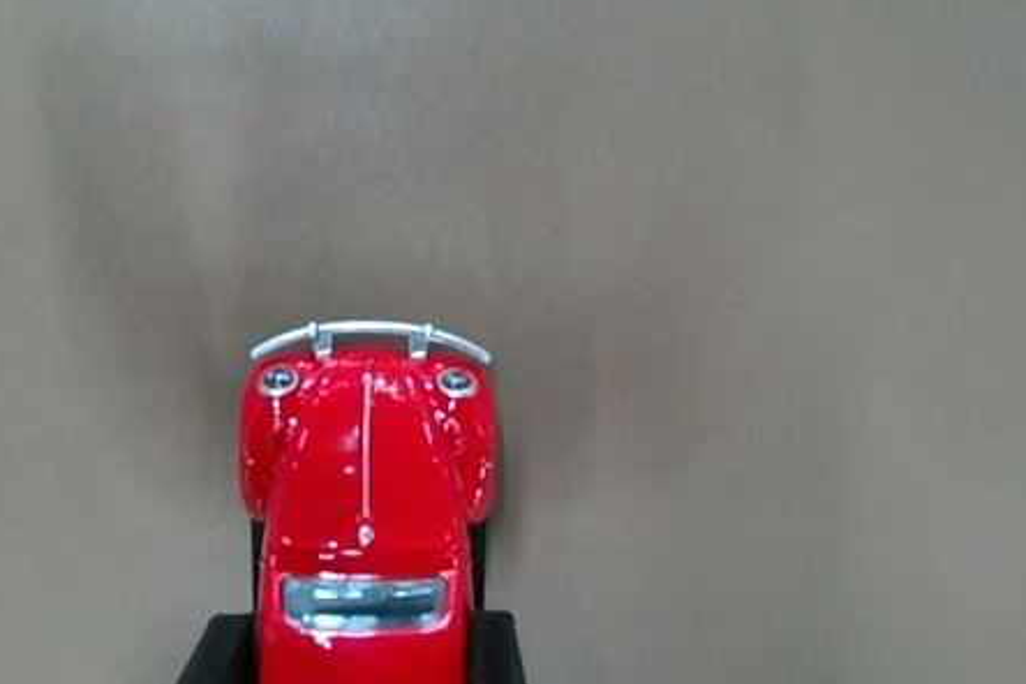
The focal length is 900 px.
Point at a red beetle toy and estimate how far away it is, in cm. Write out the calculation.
Location: (368, 440)
Edge pixels: (255, 595), (479, 595)
Size in pixels = 479 - 255 = 224 px
Real size ≈ 3.5 cm
Distance = focal length * real size / size in pixels = 900 * 3.5 / 224 = 14.1 cm
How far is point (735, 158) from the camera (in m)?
0.166
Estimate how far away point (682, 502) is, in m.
0.174
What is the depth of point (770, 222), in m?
0.167
